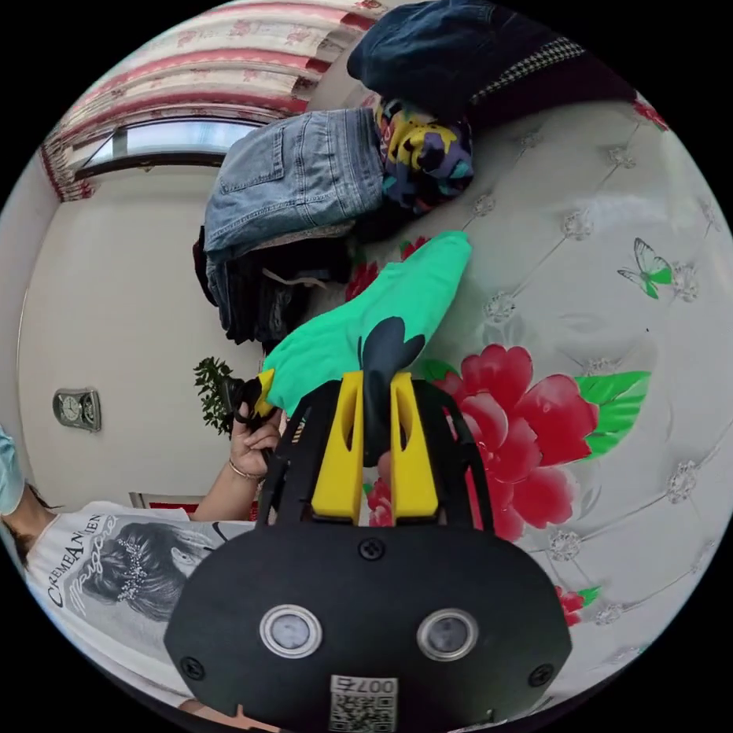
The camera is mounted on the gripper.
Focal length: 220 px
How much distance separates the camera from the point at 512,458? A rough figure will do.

17 centimeters

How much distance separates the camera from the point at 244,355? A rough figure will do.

143 centimeters

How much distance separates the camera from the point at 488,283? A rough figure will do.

21 centimeters

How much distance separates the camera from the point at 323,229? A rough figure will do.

37 centimeters

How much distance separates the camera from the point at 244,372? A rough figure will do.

143 centimeters

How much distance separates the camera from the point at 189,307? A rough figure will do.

120 centimeters

